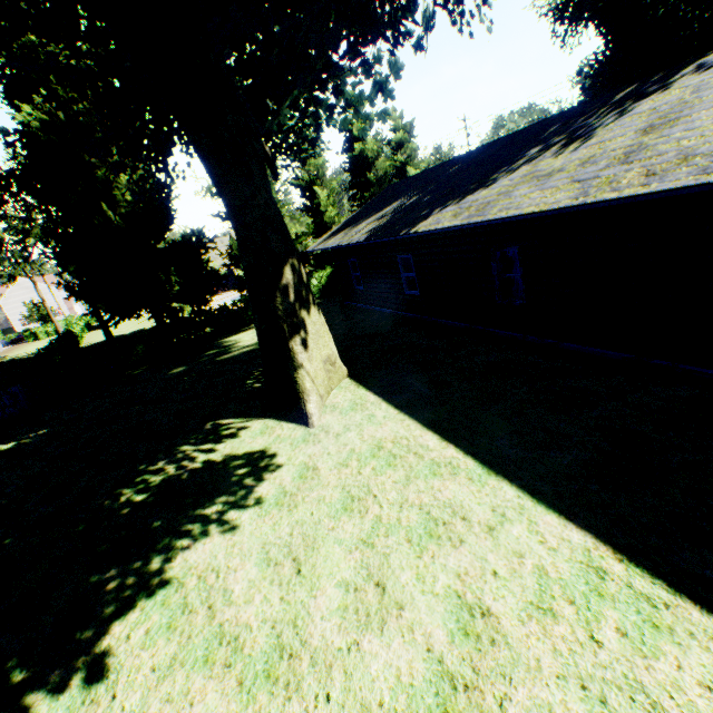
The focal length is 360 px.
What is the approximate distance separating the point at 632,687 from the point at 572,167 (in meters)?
8.53

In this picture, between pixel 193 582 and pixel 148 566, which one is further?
pixel 148 566

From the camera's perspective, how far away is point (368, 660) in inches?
151

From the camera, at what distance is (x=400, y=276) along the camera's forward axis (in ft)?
48.6

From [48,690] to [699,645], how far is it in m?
7.20

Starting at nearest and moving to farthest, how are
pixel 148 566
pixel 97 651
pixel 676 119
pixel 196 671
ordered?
pixel 196 671, pixel 97 651, pixel 148 566, pixel 676 119

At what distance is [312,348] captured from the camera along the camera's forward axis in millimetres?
9695

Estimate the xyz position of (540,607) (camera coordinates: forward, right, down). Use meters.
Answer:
(3.85, 1.99, 2.72)

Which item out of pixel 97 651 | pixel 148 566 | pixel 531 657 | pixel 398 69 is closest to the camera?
pixel 531 657

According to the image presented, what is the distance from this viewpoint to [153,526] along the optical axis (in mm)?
6852

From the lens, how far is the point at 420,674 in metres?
3.58

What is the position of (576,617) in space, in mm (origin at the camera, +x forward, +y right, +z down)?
(3684, 2273, 2699)

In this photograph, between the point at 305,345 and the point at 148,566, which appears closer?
the point at 148,566

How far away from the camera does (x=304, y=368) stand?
30.5 feet

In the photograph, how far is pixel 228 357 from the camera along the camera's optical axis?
1723 cm

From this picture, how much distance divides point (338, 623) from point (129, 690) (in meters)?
2.54

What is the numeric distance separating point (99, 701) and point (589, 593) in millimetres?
5709

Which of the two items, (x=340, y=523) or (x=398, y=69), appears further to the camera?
(x=398, y=69)

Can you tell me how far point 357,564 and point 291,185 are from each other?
1086 inches

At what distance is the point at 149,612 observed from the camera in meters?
5.09

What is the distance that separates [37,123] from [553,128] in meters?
27.4

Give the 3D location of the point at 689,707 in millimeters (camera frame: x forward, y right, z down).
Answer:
(2906, 2711, 2865)

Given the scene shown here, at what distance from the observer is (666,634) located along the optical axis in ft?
11.1
